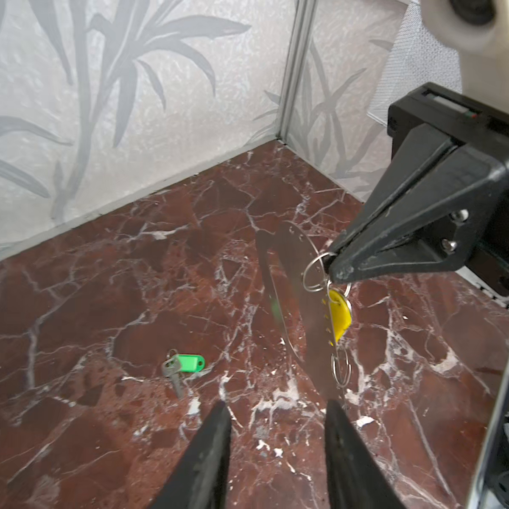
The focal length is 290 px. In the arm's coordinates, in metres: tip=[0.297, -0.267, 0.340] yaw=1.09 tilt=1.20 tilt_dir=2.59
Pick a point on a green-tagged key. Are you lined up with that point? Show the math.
Green-tagged key: pixel (184, 365)
Going straight down, the gripper lands at: (224, 495)
Gap right in the picture: about -0.073 m
Gap up in the picture: about 0.136 m
Picture right, in the arm's axes = (cos(yaw), sin(yaw)) = (cos(1.09), sin(1.09)) = (0.462, 0.887)
Picture up, in the arm's axes = (-sin(yaw), cos(yaw)) = (-0.887, 0.462)
Move = gap right * picture right + gap up * picture up = -0.073 * (0.462, 0.887) + 0.136 * (-0.887, 0.462) = (-0.154, -0.002) m
Goal = tip + move = (0.297, -0.267) + (-0.154, -0.002) = (0.143, -0.269) m
Length of the move = sqrt((-0.154)^2 + (-0.002)^2) = 0.154 m
Lined up (within 0.02 m)? 0.154 >= 0.02, so no
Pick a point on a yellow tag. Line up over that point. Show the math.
Yellow tag: pixel (338, 315)
Going straight down, the gripper lands at: (224, 495)
Gap right in the picture: about 0.040 m
Gap up in the picture: about 0.053 m
Picture right, in the arm's axes = (cos(yaw), sin(yaw)) = (cos(1.09), sin(1.09)) = (0.462, 0.887)
Picture up, in the arm's axes = (-sin(yaw), cos(yaw)) = (-0.887, 0.462)
Move = gap right * picture right + gap up * picture up = 0.040 * (0.462, 0.887) + 0.053 * (-0.887, 0.462) = (-0.029, 0.060) m
Goal = tip + move = (0.297, -0.267) + (-0.029, 0.060) = (0.268, -0.207) m
Length of the move = sqrt((-0.029)^2 + 0.060^2) = 0.067 m
Lined up already (within 0.02 m)? 0.067 >= 0.02, so no
